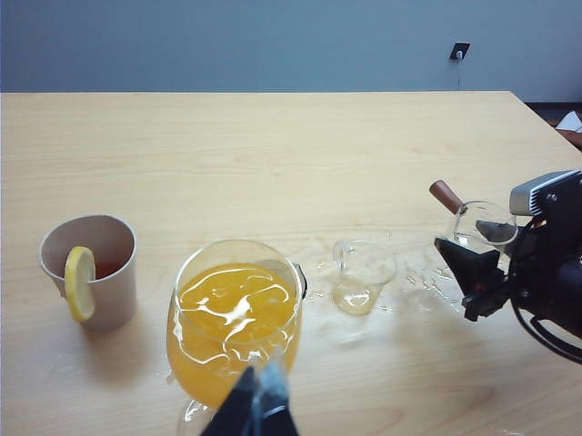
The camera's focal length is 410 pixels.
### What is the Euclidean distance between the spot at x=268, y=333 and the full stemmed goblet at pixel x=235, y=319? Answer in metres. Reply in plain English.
That's roughly 0.020 meters.

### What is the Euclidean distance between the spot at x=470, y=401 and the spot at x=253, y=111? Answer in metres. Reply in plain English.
That's roughly 0.524 meters.

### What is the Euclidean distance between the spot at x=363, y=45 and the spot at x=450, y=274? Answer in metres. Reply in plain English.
That's roughly 1.690 meters.

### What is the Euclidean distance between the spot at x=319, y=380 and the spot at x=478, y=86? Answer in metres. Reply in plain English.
That's roughly 2.407 meters.

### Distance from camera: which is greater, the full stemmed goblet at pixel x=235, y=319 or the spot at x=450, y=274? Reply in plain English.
The spot at x=450, y=274 is further.

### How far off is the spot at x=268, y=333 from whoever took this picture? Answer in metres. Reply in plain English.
The depth is 0.223 meters.

